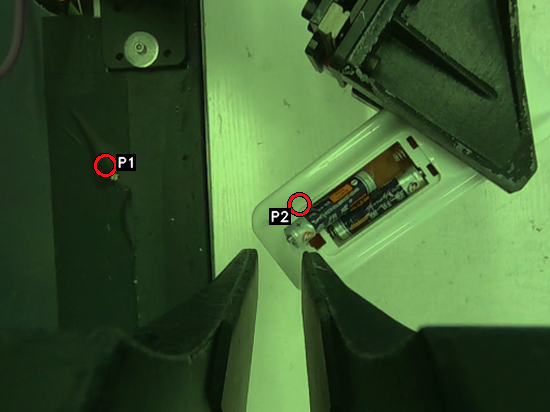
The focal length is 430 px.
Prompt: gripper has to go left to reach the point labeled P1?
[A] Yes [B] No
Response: [A] Yes

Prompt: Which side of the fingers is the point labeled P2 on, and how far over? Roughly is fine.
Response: Right by 1 cm

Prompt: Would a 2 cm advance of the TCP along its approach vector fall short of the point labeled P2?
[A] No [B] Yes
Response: [B] Yes

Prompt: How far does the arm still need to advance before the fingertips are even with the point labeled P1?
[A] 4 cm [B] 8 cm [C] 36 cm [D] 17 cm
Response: [D] 17 cm

